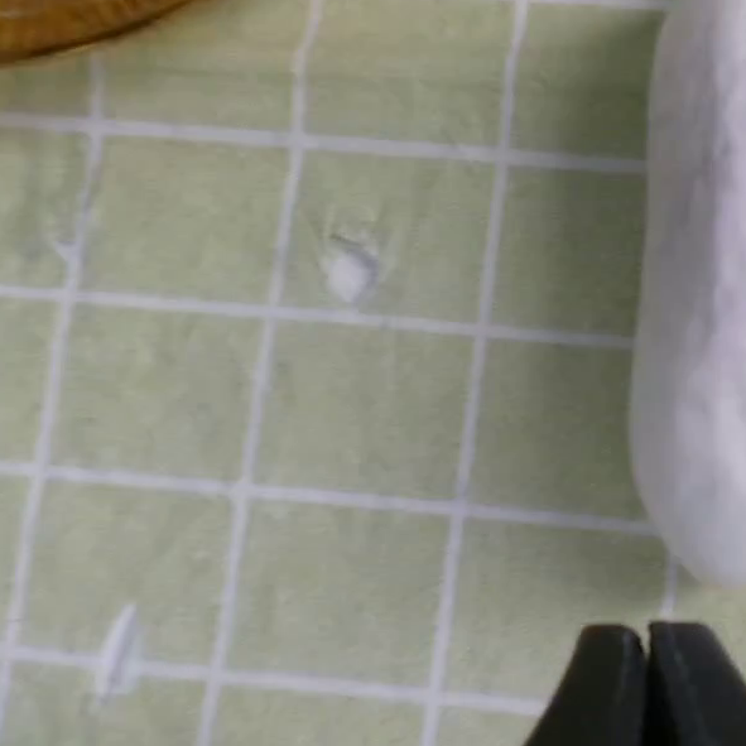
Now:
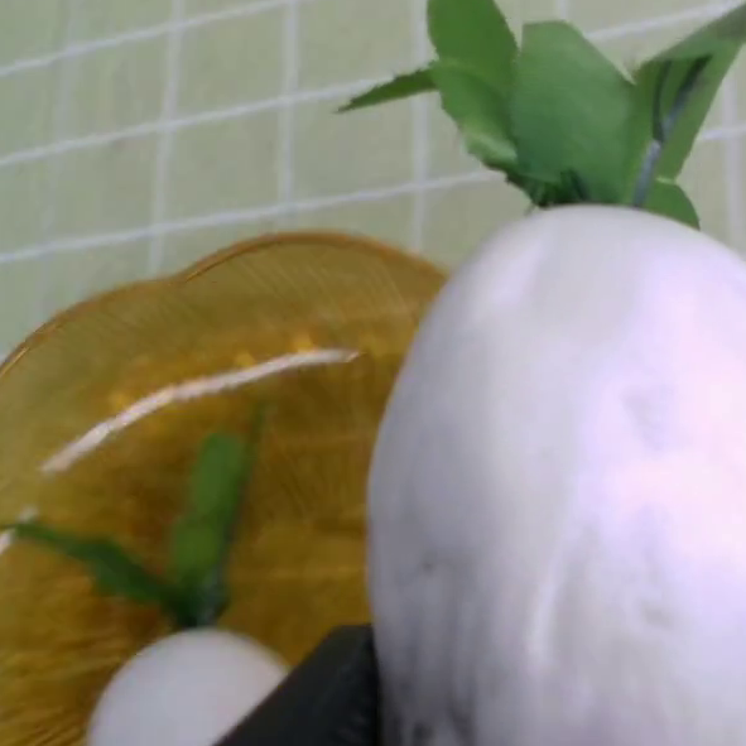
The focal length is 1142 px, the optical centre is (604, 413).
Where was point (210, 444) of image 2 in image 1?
out of view
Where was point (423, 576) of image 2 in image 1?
moved
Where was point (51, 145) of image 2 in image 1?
out of view
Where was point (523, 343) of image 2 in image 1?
moved
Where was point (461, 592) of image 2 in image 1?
moved
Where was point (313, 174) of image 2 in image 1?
out of view
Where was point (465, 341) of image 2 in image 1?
moved
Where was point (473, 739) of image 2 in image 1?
moved
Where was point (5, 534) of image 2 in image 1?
out of view
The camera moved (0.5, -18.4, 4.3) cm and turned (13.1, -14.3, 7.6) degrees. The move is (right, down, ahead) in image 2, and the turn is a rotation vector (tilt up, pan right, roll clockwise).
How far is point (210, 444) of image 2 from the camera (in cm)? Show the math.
Same point in image 1: out of view, so can't triangulate
Estimated depth ≈ 30.4 cm
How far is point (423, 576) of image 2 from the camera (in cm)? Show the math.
Same point in image 1: it moved, so can't triangulate
Estimated depth ≈ 9.6 cm
